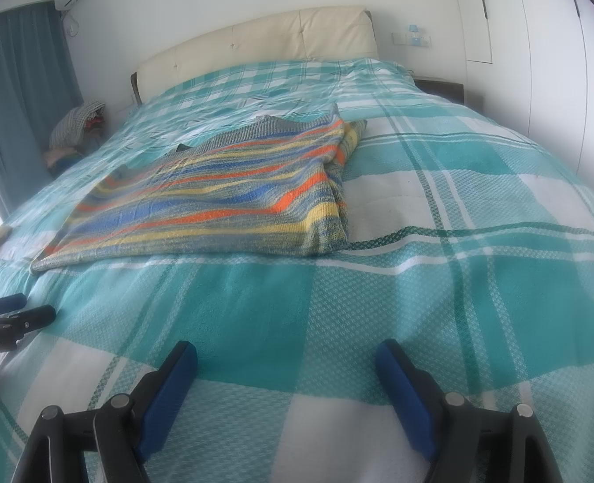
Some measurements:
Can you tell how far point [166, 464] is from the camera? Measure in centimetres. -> 6.1 centimetres
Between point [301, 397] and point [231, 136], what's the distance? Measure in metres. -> 0.353 metres
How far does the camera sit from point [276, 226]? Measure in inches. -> 6.2 inches
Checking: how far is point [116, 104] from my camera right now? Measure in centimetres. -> 176.1 centimetres
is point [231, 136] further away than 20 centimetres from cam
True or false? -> true
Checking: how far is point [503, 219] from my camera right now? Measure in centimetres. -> 13.6 centimetres
